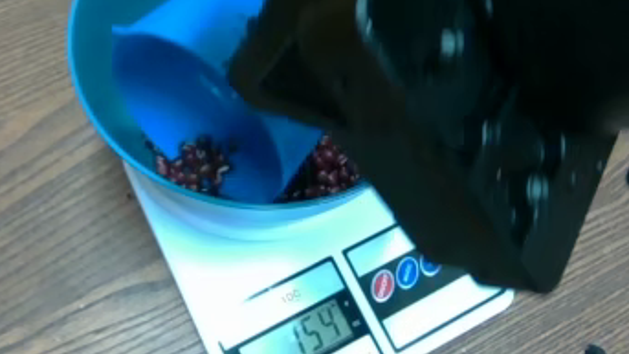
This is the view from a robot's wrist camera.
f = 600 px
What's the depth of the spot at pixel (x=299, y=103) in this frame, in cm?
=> 16.6 centimeters
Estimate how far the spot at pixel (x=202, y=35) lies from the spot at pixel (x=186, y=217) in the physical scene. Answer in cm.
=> 11.8 centimeters
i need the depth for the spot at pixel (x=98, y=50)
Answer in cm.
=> 26.3 centimeters
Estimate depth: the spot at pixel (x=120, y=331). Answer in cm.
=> 29.3 centimeters
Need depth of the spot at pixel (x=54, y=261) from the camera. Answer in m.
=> 0.304 meters
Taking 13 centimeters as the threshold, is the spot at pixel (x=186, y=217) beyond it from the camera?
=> yes
